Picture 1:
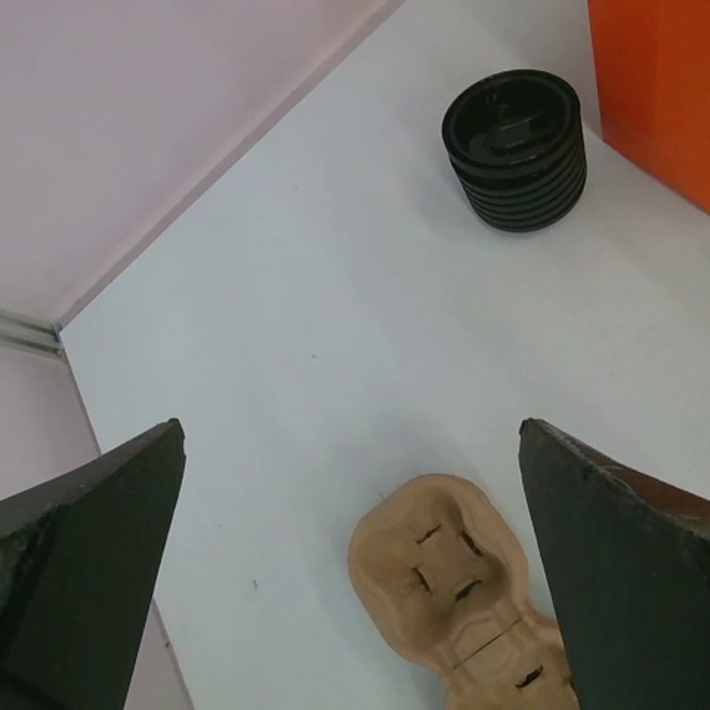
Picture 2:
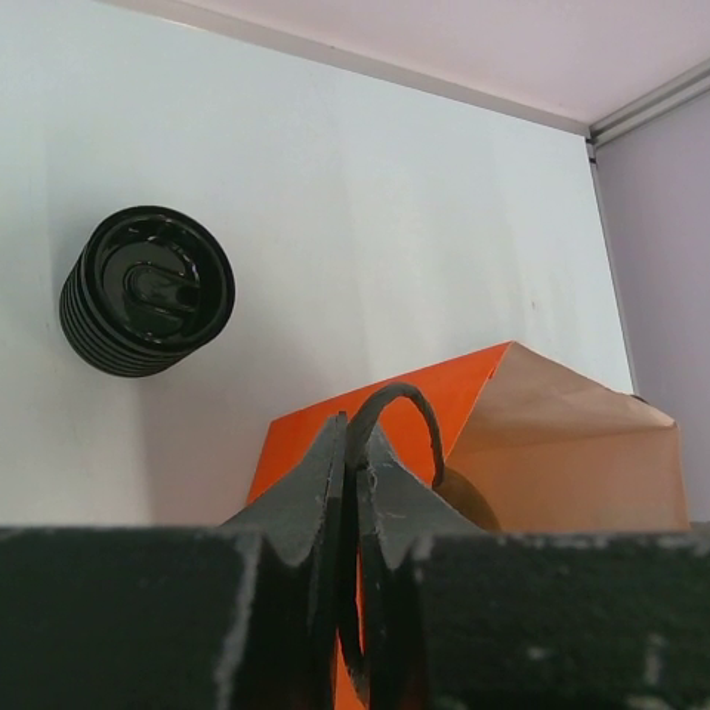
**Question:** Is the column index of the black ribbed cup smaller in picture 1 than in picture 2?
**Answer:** No.

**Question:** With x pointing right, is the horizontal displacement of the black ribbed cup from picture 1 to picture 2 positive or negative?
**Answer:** Negative.

